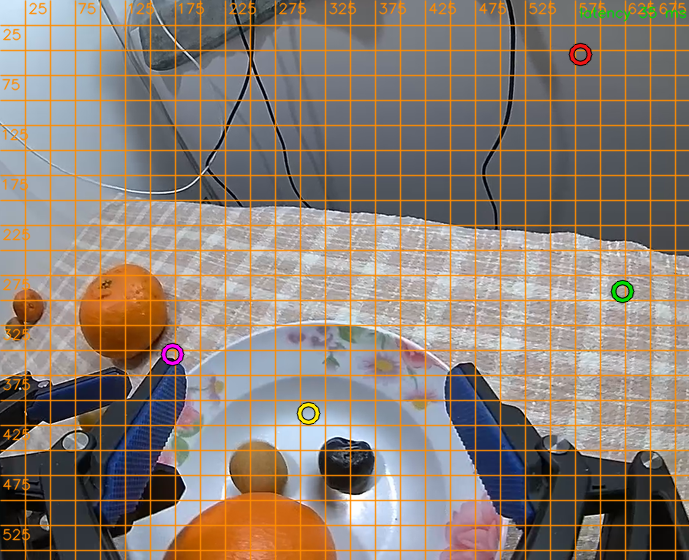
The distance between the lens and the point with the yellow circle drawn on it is 187 millimeters.
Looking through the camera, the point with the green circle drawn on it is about 184 millimeters away.
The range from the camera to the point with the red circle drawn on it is 231 millimeters.
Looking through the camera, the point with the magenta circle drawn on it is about 247 millimeters away.
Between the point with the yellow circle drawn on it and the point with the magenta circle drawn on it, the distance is 121 millimeters.
